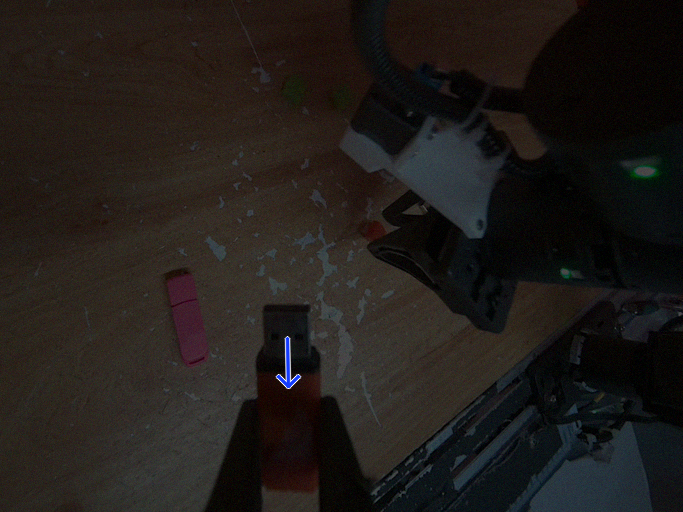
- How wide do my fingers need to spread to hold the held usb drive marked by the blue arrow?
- approximately 1.5 centimeters
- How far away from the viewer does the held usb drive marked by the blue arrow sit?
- approximately 8.1 centimeters
